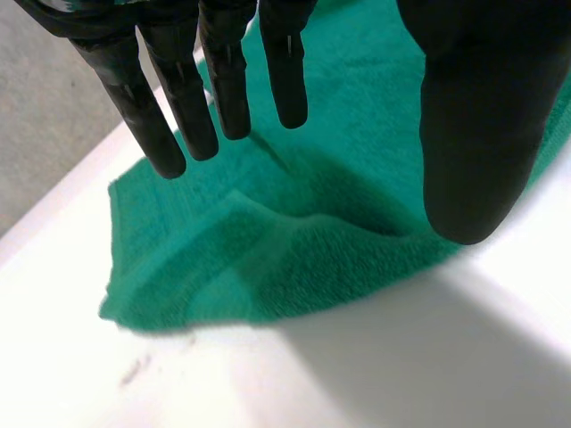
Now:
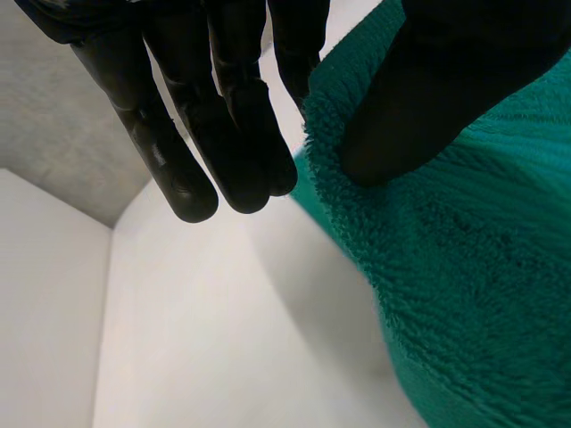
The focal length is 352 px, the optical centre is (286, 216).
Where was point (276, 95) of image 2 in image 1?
hidden
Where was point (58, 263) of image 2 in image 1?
out of view
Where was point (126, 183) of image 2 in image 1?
[0, 214]
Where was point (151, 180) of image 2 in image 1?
[28, 211]
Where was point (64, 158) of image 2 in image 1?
out of view
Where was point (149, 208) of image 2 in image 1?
[20, 240]
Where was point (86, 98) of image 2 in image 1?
out of view
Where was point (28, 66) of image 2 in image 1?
out of view
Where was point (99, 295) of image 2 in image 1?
out of view
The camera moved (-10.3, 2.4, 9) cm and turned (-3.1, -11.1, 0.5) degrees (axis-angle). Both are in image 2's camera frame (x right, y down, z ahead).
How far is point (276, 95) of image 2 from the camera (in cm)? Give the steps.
Match in image 1: hidden, so can't triangulate
Depth ≈ 49.7 cm
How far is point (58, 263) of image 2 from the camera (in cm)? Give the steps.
Match in image 1: out of view, so can't triangulate
Depth ≈ 46.3 cm
